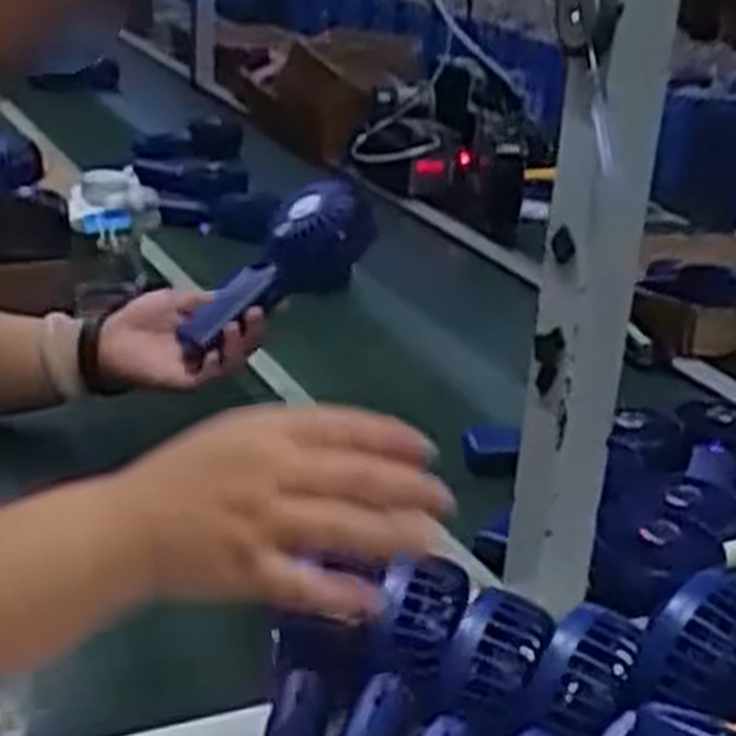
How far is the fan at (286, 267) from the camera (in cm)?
98.0
